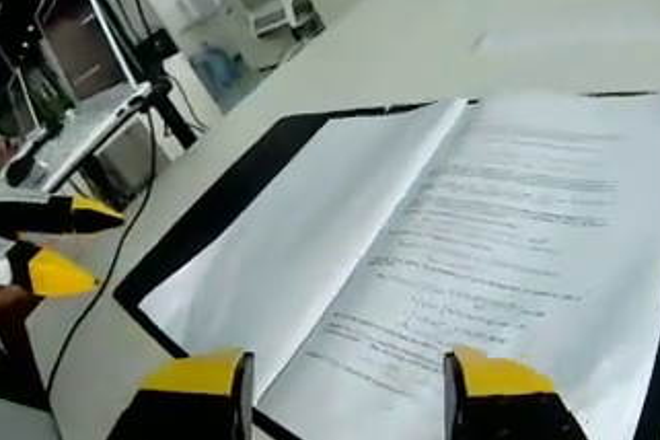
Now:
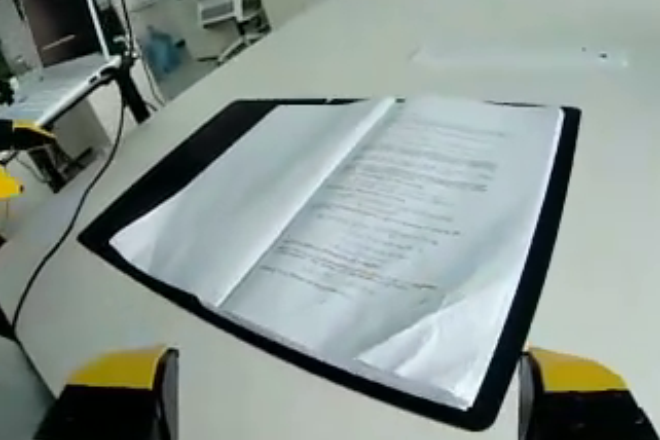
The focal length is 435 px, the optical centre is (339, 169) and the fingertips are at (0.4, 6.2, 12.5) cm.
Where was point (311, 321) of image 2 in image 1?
[372, 438]
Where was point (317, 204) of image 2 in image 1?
[377, 258]
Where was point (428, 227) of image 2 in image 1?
[528, 288]
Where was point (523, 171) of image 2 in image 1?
[645, 187]
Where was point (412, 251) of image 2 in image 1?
[509, 329]
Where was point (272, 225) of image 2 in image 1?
[324, 285]
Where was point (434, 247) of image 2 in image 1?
[540, 320]
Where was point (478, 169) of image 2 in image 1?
[588, 194]
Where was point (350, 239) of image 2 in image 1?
[421, 312]
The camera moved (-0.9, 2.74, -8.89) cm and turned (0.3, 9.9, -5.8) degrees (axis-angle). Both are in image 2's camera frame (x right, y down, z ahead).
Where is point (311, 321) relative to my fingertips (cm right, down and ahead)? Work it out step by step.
In image 1: (372, 438)
Lens distortion: too large to triangulate
Estimated depth ≈ 25.9 cm
Right of the camera ≈ -1.7 cm
Down from the camera ≈ 9.5 cm
From the fingertips = (right, down, depth) − fingertips = (-1.7, 9.5, 25.9) − (0.4, 6.2, 12.5) = (-2.1, 3.3, 13.4) cm
Between the fingers? no
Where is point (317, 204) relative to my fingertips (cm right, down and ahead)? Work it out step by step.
In image 1: (377, 258)
Lens distortion: small
Without the rotation = (377, 258) rotated by (-0.3, -9.9, 5.8) degrees = (292, 260)
Disparity in y = 260 − 204 = 56 px
Pixels from centre = 260 − 169 = 91 px
Depth = (focal length × move down − pixels from centre × move ahead) / disparity = (435 × 2.74 − 91 × (-8.89)) / 56 = (1191.9 − (-808.99)) / 56 = 2000.89 / 56 = 35.7 cm
Right of the camera = (x − centre x) × depth / focal length = (317 − 339) × 35.7 / 435 = -1.8 cm
Down from the camera = (y − centre y) × depth / focal length = (204 − 169) × 35.7 / 435 = 2.9 cm
From the fingertips = (right, down, depth) − fingertips = (-1.8, 2.9, 35.7) − (0.4, 6.2, 12.5) = (-2.2, -3.3, 23.2) cm
Between the fingers? no
